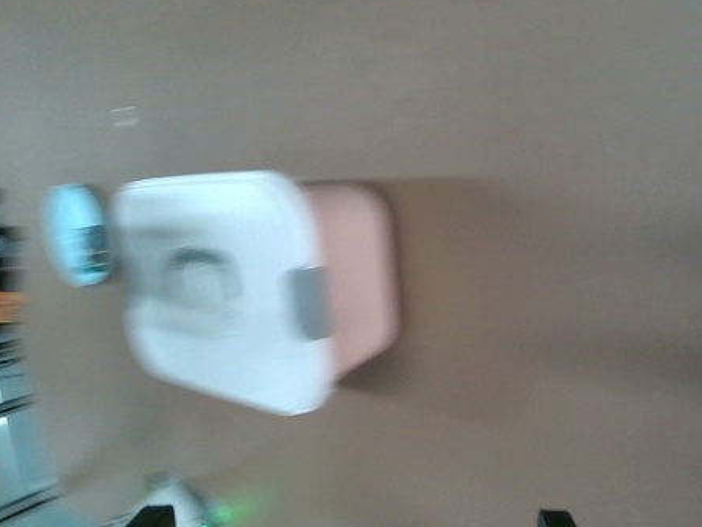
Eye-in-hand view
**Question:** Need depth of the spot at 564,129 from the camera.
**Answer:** Approx. 0.519 m.

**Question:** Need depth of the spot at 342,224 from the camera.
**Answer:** Approx. 0.604 m.

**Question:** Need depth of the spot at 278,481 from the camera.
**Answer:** Approx. 0.906 m.

